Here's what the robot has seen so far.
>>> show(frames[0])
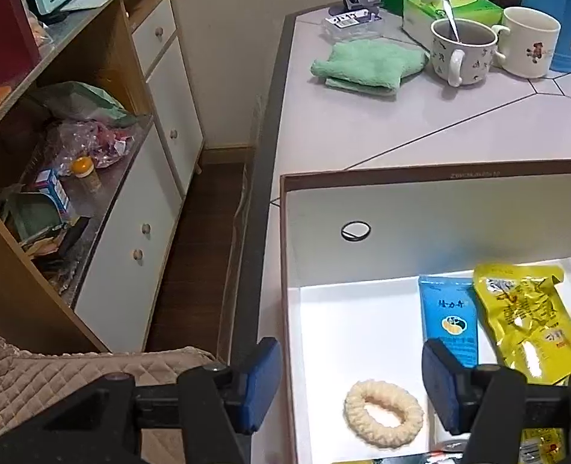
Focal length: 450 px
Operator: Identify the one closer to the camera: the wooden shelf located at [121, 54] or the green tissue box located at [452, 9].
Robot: green tissue box
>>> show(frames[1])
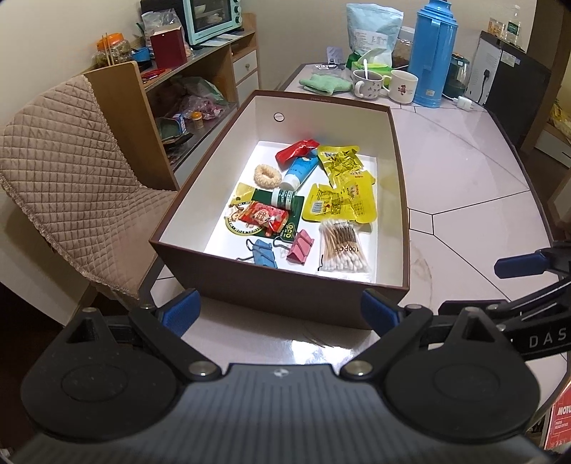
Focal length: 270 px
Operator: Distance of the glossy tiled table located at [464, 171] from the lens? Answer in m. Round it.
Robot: 0.47
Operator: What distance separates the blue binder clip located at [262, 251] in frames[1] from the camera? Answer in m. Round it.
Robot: 0.35
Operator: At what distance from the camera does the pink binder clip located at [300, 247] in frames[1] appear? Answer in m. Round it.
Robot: 0.35
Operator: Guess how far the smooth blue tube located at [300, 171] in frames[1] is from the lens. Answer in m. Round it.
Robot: 0.42
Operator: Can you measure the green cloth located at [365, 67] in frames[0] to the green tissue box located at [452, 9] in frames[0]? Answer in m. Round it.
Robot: 0.17
